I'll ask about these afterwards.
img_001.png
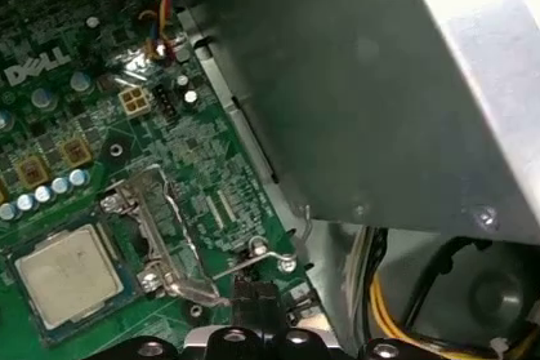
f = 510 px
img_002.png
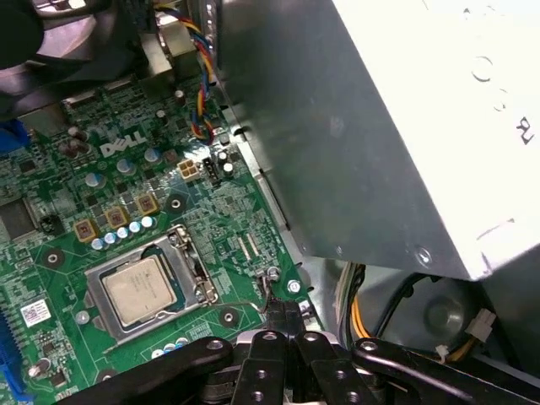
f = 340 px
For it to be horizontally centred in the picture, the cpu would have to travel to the right.
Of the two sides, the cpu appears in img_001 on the left.
